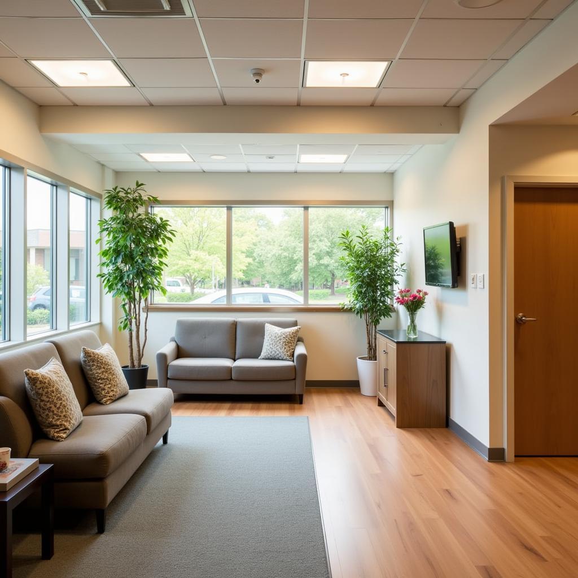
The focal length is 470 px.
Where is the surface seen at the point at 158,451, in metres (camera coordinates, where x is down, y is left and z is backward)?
(1.20, 0.96, -3.51)

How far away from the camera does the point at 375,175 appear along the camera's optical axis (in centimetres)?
587

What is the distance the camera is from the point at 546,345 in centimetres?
340

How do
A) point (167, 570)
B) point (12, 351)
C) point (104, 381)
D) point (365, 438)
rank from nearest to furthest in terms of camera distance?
1. point (167, 570)
2. point (12, 351)
3. point (104, 381)
4. point (365, 438)

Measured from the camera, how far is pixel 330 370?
580 cm

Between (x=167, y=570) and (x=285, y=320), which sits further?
(x=285, y=320)

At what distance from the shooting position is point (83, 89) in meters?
3.50

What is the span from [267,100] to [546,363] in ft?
9.41

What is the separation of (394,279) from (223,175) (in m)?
2.43

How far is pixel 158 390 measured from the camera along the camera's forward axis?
11.9 ft

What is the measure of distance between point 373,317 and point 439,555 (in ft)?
10.6

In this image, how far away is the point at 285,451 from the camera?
3523 mm

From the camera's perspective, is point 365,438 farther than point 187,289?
No

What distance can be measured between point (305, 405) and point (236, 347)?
1083mm

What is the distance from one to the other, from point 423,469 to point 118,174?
478cm

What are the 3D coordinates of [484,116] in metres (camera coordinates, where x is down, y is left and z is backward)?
(-1.23, -1.39, -3.38)

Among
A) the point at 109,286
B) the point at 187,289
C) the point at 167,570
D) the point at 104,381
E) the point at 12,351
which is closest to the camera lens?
the point at 167,570

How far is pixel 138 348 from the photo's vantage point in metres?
4.98

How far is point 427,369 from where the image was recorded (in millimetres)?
4102

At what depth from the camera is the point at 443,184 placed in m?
4.18

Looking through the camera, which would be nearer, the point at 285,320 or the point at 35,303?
the point at 35,303

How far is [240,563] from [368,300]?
3.45 m

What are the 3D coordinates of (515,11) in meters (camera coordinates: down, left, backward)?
(-1.42, -1.16, -2.44)
